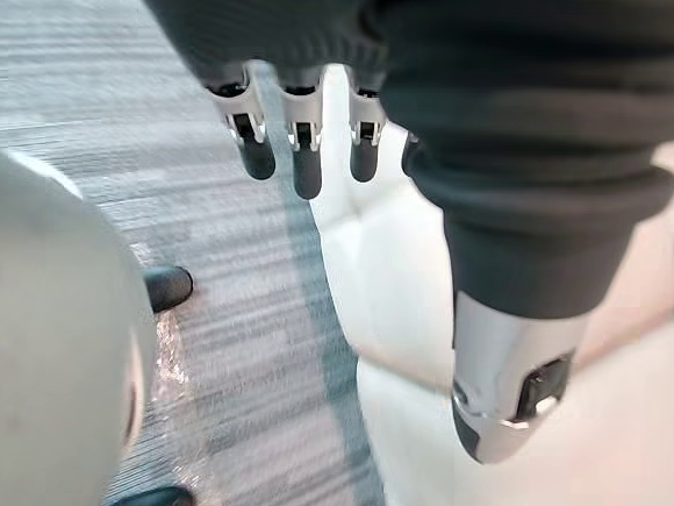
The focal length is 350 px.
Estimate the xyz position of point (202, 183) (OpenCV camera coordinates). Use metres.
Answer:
(-0.222, -0.116, 0.600)

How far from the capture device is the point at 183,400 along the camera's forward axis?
0.54 metres

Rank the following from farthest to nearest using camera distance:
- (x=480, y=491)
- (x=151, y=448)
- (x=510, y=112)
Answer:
(x=151, y=448)
(x=480, y=491)
(x=510, y=112)

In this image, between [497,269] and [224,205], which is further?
[224,205]

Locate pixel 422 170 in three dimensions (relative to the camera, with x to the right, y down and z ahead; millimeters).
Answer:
(16, -16, 68)

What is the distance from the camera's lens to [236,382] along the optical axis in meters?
0.57

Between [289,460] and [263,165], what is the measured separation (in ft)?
1.86

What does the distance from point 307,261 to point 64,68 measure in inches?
18.70

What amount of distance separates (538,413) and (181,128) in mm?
653

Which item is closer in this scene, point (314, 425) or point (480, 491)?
point (480, 491)

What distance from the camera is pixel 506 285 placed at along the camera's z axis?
0.07 m

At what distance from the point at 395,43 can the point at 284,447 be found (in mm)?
646

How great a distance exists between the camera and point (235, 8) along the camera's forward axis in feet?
0.21

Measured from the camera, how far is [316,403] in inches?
24.22

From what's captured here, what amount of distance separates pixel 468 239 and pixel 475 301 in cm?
1.5

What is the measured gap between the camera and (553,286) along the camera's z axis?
0.203 feet

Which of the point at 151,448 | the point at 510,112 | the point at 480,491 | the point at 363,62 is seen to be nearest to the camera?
the point at 510,112

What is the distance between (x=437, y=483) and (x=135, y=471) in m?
0.43

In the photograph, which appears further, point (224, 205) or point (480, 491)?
point (224, 205)

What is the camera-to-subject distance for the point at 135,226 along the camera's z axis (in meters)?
0.55

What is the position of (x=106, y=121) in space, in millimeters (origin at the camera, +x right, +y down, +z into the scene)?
(-356, -203, 570)

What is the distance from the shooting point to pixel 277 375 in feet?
1.97

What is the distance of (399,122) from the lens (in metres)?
0.07
